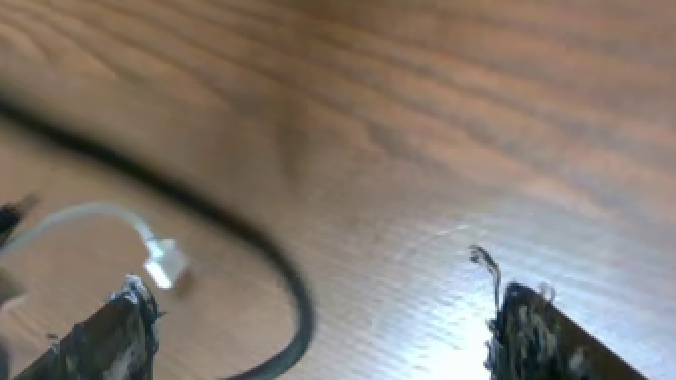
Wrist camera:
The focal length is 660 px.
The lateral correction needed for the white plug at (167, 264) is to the left.
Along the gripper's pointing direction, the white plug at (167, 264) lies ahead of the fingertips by 0.22 m.
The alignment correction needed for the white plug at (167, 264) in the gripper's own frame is 0.07 m to the left and 0.15 m down.
